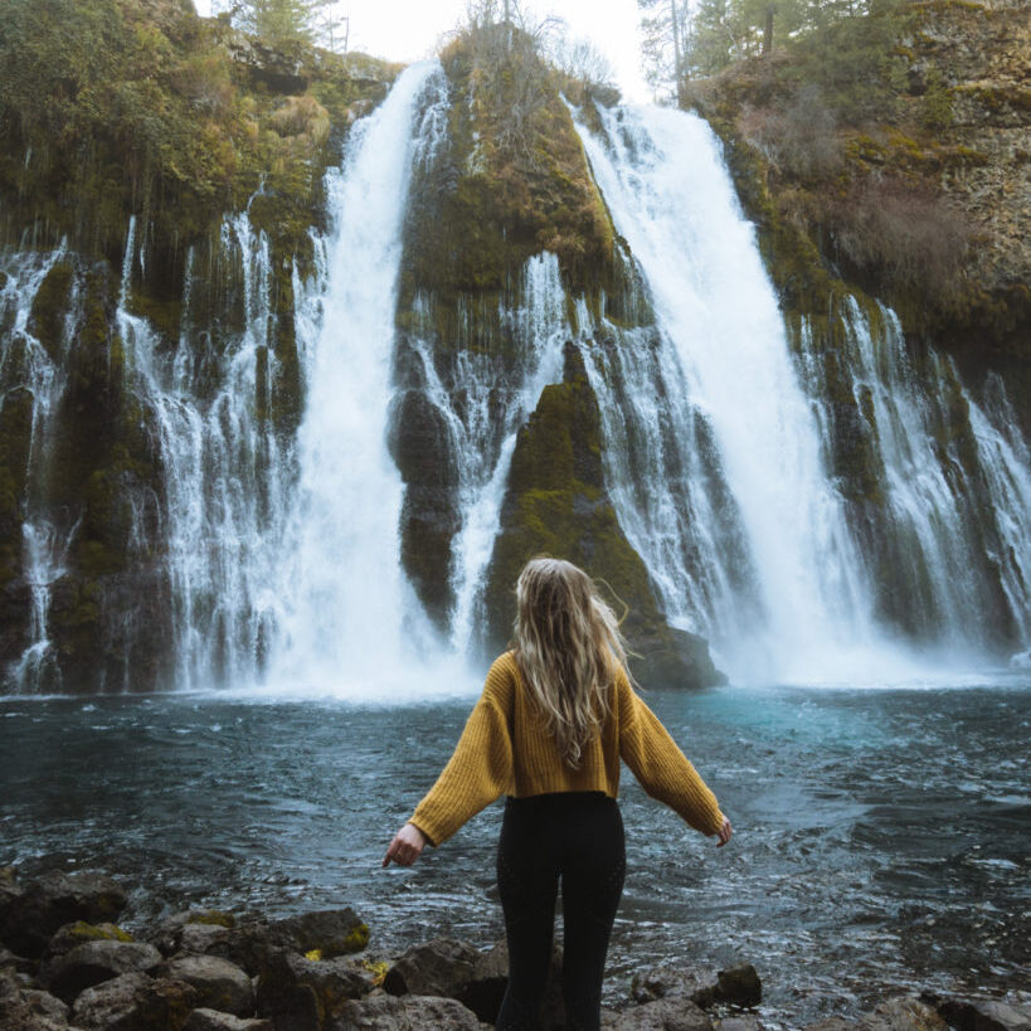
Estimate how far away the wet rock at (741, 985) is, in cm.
451.6
